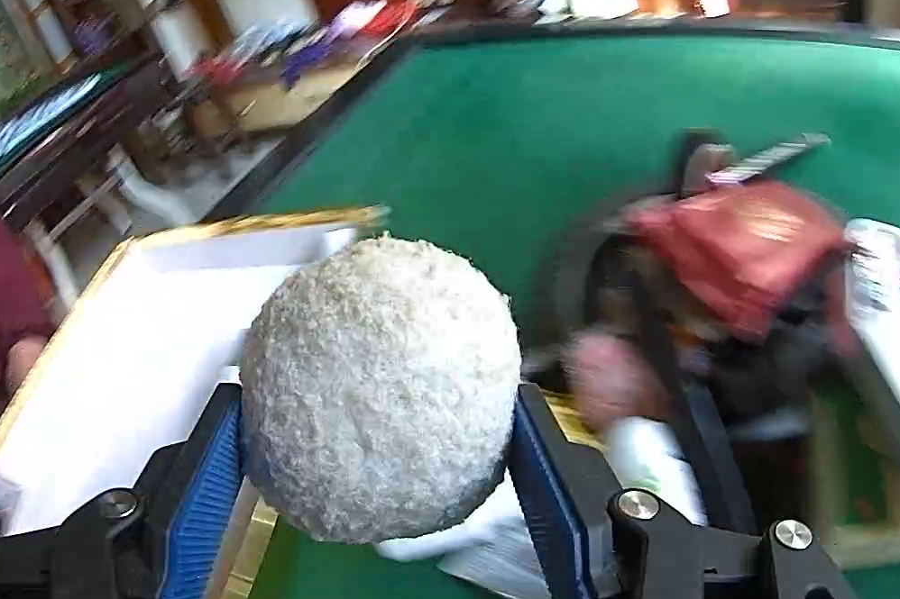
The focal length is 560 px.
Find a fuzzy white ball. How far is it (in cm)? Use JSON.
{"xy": [379, 390], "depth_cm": 9.9}
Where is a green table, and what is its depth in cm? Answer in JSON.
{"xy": [674, 101], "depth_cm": 41.5}
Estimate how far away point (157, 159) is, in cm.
263.6
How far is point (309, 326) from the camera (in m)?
0.105
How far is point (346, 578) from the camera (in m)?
0.224
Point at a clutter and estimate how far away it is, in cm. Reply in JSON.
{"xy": [761, 313], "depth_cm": 19.1}
